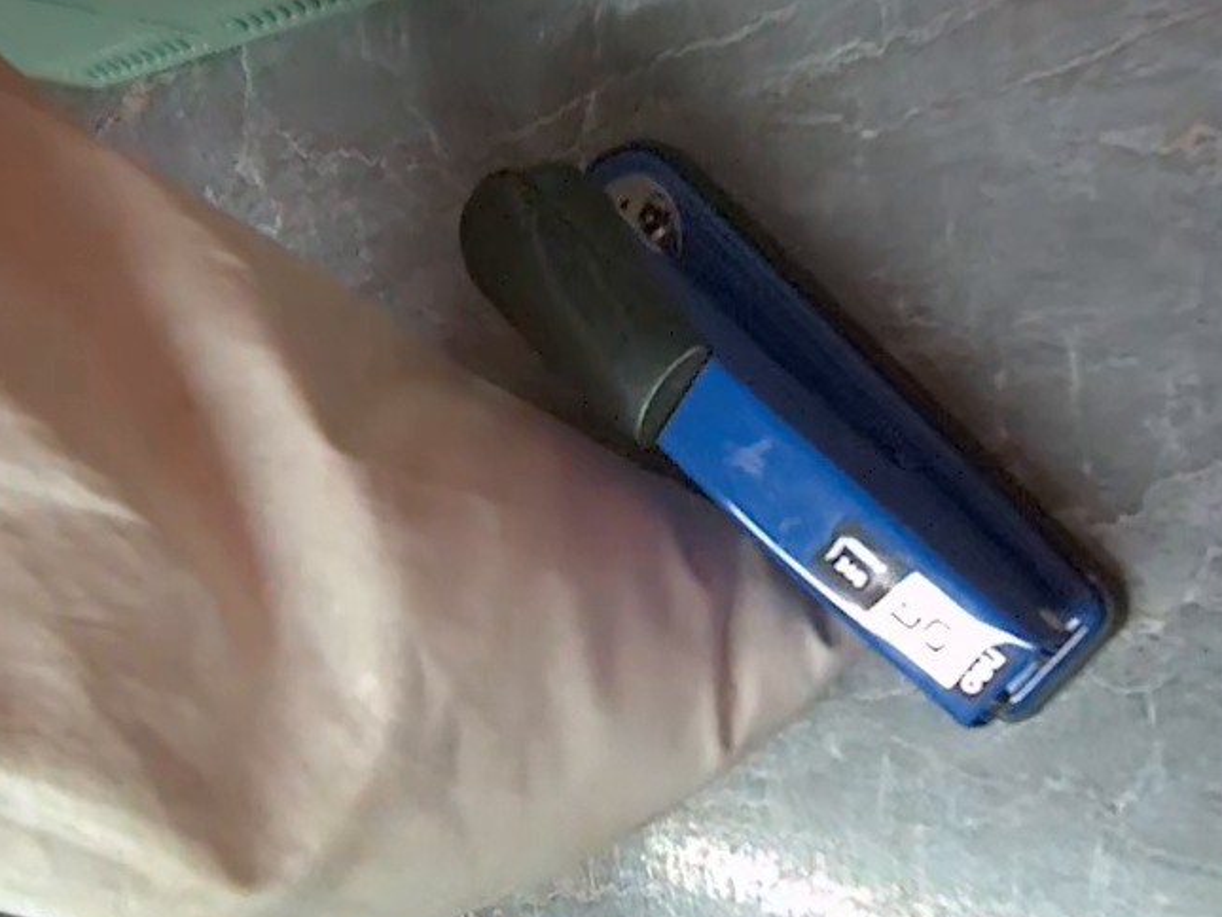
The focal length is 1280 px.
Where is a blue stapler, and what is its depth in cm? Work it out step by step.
Position in the image: (717, 366)
Endpoints: (522, 169), (1048, 693)
Span in pixels = √((1048 − 522)² + (693 − 169)²) = 742 px
Actual span ≈ 14.3 cm
Distance from the camera = focal length × actual span / span in pixels = 1280 × 14.3 / 742 = 24.7 cm
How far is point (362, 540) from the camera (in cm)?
24.0
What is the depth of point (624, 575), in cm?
26.2
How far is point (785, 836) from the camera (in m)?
0.311
